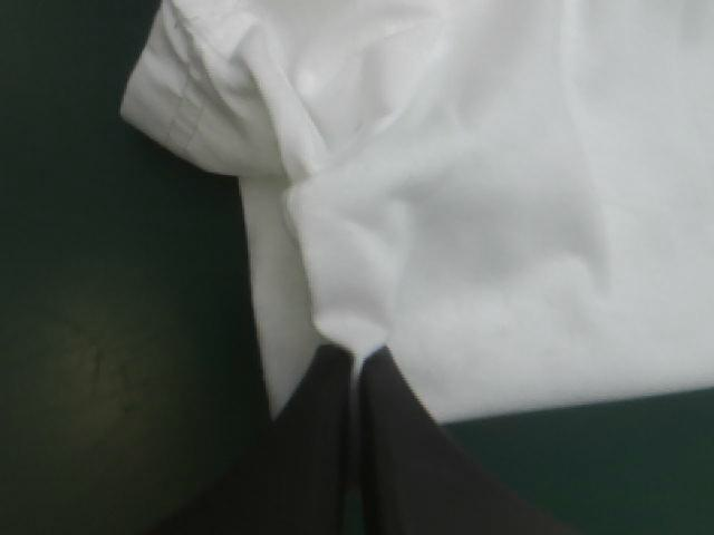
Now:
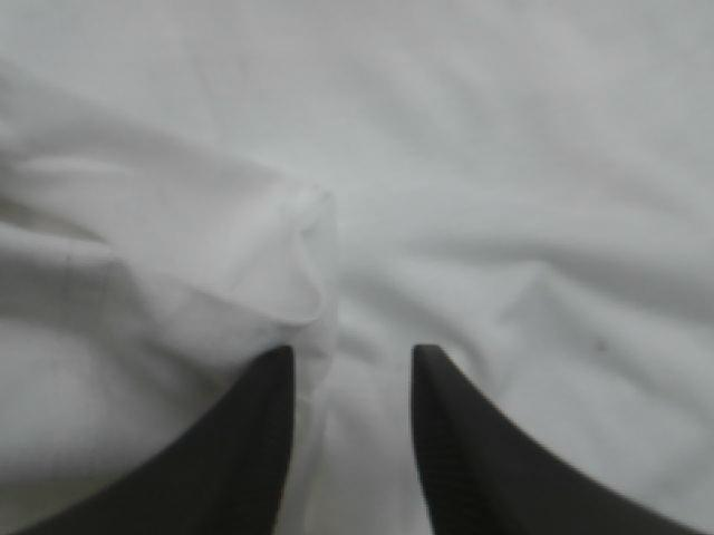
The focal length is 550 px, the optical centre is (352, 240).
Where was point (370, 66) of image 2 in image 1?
out of view
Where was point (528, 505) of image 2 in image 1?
on the gripper
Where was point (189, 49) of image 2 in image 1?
out of view
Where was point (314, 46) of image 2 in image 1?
out of view
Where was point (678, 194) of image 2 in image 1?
out of view
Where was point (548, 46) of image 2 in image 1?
out of view
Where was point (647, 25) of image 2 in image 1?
out of view
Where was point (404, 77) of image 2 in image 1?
out of view
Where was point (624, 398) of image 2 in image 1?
out of view
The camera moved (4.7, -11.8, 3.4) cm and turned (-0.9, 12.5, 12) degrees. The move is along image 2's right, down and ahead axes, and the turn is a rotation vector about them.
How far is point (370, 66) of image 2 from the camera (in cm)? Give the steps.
In image 1: out of view, so can't triangulate
Depth by eye ≈ 14.9 cm
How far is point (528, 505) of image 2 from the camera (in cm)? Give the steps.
In image 1: it moves with the camera, so can't triangulate
Depth by eye ≈ 6.4 cm
